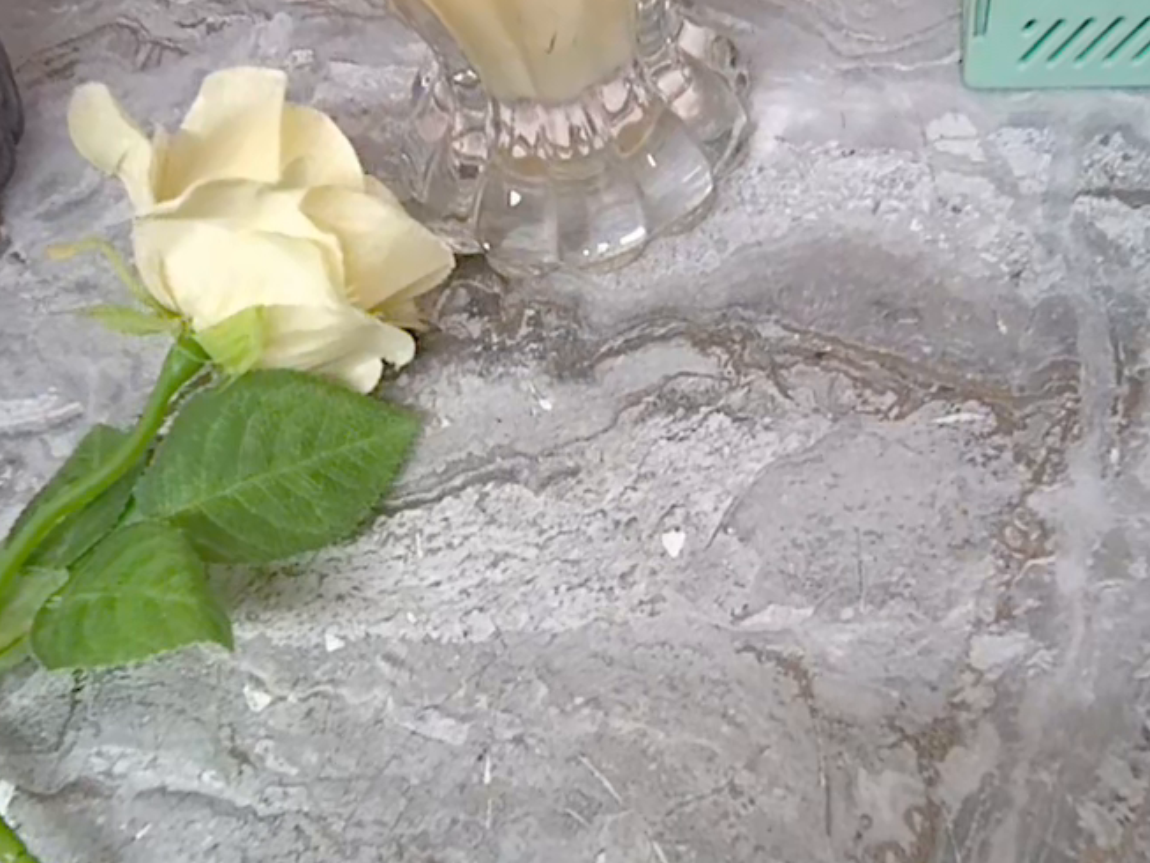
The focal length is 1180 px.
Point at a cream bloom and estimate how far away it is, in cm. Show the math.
Location: (265, 226)
Endpoints: (158, 303), (341, 132)
Apparent size = √((341 - 158)² + (303 - 132)²) = 250 px
Physical size ≈ 5.4 cm
Distance from the camera = focal length · physical size / apparent size = 1180 · 5.4 / 250 = 25.5 cm
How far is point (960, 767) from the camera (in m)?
0.223
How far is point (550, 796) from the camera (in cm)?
23.5
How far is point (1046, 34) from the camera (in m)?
0.280
